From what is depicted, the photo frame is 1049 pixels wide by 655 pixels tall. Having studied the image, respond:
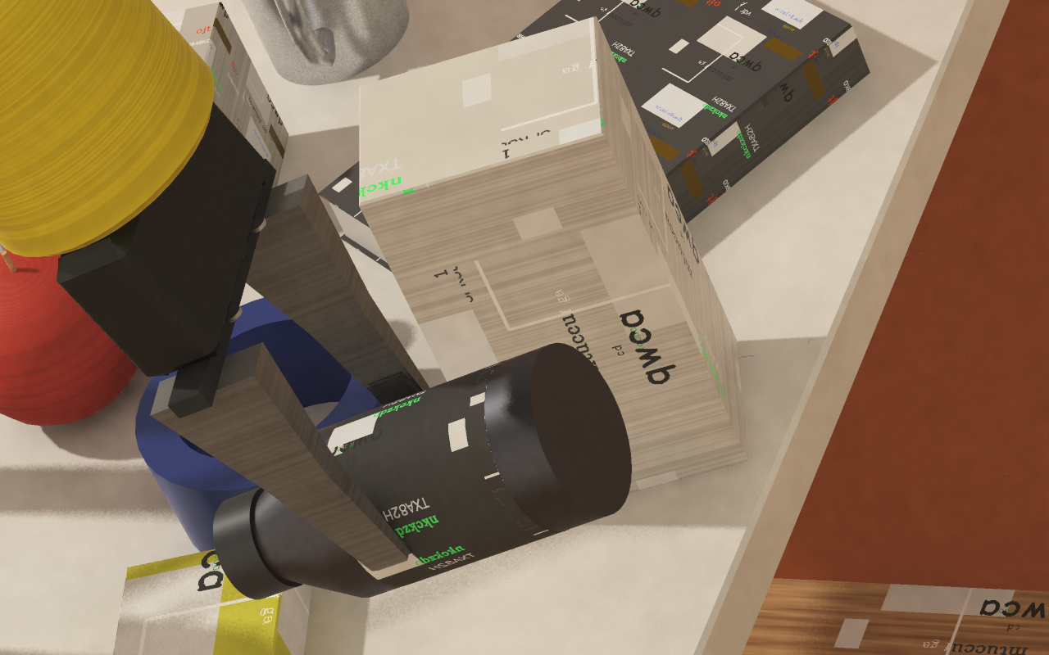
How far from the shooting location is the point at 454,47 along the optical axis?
1.878 m

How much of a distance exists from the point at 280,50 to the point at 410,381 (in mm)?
718

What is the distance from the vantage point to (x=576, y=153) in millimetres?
1521

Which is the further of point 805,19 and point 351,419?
point 805,19

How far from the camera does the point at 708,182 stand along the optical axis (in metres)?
1.736

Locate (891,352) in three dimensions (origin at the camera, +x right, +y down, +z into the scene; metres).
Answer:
(0.207, 0.014, 2.398)

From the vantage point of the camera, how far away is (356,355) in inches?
46.53

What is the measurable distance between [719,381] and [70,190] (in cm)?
57.6

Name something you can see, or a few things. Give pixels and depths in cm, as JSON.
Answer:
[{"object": "box", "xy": [552, 237], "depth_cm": 154.7}]

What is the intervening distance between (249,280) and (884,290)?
0.580 metres

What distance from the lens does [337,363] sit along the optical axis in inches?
67.40

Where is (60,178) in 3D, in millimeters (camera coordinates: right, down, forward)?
(-116, -37, 1065)

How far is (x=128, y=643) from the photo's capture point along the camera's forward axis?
1.630 m

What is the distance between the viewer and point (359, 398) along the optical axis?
65.09 inches

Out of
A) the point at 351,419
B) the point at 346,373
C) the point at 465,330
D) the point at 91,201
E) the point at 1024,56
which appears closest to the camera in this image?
the point at 91,201

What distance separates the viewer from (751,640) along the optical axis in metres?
2.562

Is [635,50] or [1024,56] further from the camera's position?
[1024,56]

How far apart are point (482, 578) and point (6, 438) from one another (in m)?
0.262
